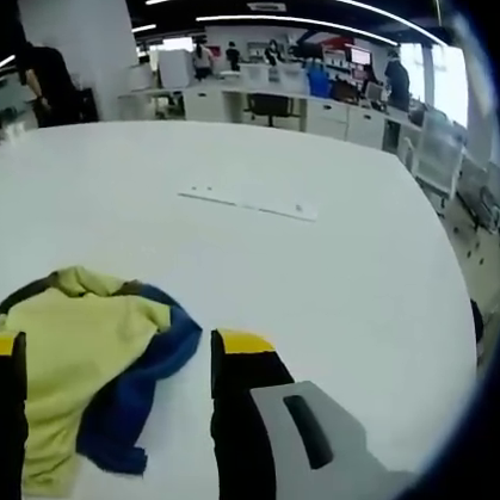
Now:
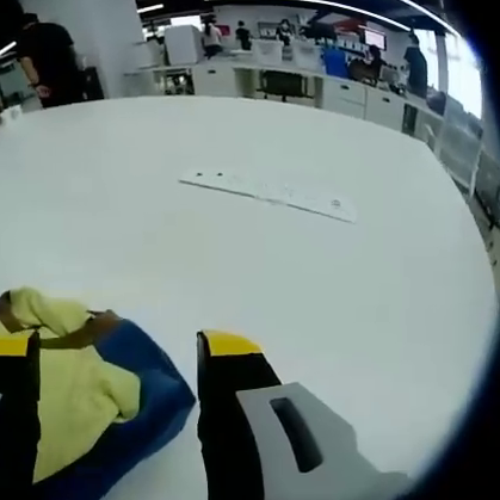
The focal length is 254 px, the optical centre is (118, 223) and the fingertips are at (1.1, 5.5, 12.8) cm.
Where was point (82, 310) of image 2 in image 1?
[118, 279]
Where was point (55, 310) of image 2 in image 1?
[99, 279]
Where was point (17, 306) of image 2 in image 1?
[65, 278]
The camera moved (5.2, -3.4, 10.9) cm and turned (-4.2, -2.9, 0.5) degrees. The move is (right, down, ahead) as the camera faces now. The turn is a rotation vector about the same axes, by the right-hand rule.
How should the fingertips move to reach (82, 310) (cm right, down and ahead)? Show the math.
Same point in image 1: (118, 279)
Lens distortion: too large to triangulate
Estimated depth ≈ 23.4 cm
Right of the camera ≈ -3.4 cm
Down from the camera ≈ 8.4 cm
From the fingertips = (right, down, depth) - fingertips = (-3.4, 8.4, 23.4) - (1.1, 5.5, 12.8) = (-4.5, 2.9, 10.6) cm
If I closed now, would that point be between the fingertips? no
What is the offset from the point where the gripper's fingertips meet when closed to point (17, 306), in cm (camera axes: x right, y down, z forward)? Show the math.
Same point in image 1: (65, 278)
Lens distortion: too large to triangulate
Estimated depth ≈ 24.5 cm
Right of the camera ≈ -10.8 cm
Down from the camera ≈ 8.8 cm
From the fingertips = (right, down, depth) - fingertips = (-10.8, 8.8, 24.5) - (1.1, 5.5, 12.8) = (-11.9, 3.3, 11.7) cm
If I closed now, would that point be between the fingertips? no
